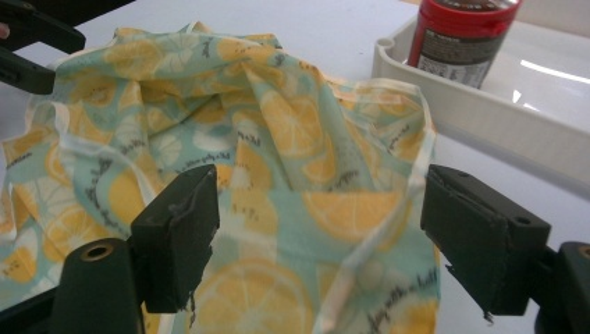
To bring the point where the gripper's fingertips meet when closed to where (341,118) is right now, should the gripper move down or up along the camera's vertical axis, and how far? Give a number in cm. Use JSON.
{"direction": "up", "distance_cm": 3.3}

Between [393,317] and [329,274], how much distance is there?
1.32 inches

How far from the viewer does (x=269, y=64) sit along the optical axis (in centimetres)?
19.1

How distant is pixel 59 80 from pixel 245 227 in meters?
0.218

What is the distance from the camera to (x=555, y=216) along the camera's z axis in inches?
7.39

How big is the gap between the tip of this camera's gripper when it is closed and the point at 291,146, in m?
0.076

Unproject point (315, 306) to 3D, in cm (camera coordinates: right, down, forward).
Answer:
(1.0, 6.5, 14.0)

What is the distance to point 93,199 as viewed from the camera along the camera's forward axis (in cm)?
18.7

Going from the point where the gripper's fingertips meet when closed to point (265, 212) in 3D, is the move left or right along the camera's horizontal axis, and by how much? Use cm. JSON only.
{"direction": "left", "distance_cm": 2.4}

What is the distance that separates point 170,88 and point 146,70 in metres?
0.022

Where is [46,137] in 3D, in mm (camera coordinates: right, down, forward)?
(-173, -21, 209)

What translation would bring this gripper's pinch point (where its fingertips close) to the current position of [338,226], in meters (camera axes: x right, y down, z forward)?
(0.013, 0.023, 0.036)

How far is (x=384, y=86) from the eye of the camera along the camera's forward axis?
233mm

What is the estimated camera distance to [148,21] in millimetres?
401

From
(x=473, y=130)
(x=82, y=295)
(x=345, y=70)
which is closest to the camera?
(x=82, y=295)

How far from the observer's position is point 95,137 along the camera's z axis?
210 mm

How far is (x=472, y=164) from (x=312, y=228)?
0.139 metres

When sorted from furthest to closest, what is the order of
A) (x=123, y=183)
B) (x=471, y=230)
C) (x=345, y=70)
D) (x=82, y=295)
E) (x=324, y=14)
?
1. (x=324, y=14)
2. (x=345, y=70)
3. (x=123, y=183)
4. (x=471, y=230)
5. (x=82, y=295)

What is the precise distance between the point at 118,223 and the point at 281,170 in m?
0.101

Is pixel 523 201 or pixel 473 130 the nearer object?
pixel 523 201

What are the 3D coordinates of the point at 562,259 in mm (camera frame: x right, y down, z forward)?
(54, 19, 60)

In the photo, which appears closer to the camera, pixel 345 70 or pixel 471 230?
pixel 471 230

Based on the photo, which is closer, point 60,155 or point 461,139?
point 60,155

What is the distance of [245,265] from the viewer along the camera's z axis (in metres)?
0.148

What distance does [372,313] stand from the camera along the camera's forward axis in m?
0.137

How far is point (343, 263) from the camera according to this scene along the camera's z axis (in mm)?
142

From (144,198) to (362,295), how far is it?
13.7 cm
